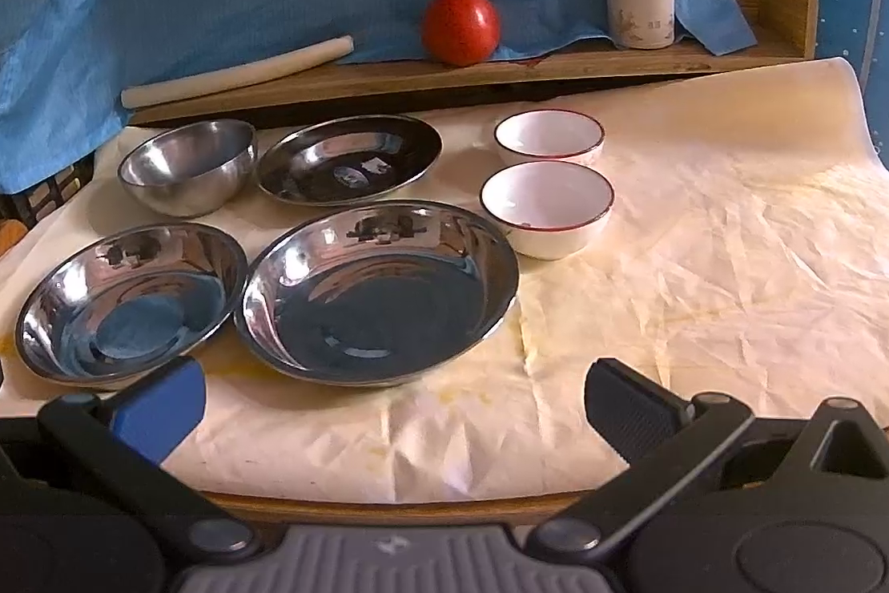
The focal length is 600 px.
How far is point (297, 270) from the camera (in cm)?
36.4
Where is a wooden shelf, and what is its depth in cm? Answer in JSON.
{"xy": [473, 75], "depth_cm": 50.5}
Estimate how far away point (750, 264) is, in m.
0.332
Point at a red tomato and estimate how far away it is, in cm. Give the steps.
Location: (459, 26)
Edge pixels: (421, 31), (499, 23)
Apparent size = sqrt((499 - 421)^2 + (31 - 23)^2) = 78 px
Actual size ≈ 6.9 cm
Distance from the camera = focal length * actual size / apparent size = 600 * 6.9 / 78 = 53.1 cm
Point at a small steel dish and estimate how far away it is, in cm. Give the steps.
Location: (347, 158)
Edge pixels: (257, 182), (439, 139)
Apparent size = sqrt((439 - 257)^2 + (182 - 139)^2) = 187 px
Actual size ≈ 15.7 cm
Distance from the camera = focal length * actual size / apparent size = 600 * 15.7 / 187 = 50.4 cm
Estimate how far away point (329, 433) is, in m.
0.269
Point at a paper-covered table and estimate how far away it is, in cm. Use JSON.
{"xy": [748, 273], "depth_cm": 32.6}
